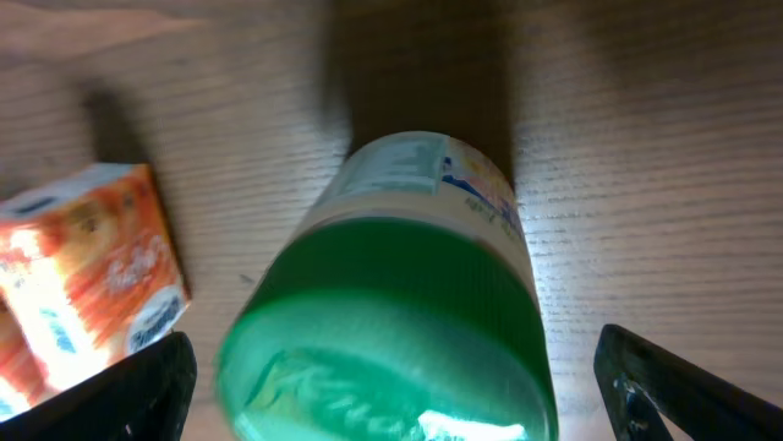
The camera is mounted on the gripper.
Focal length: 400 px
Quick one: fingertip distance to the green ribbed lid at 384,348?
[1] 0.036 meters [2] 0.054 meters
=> [1]
